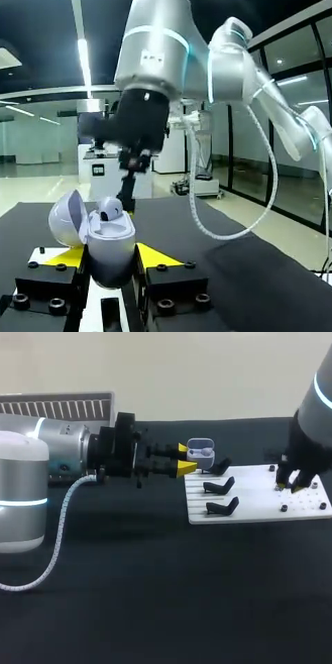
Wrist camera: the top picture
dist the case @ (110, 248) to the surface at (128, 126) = 17cm.
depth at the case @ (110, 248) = 10cm.
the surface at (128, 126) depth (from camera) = 25cm.
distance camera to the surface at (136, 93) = 25cm.
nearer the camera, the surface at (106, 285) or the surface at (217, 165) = The surface at (106, 285).
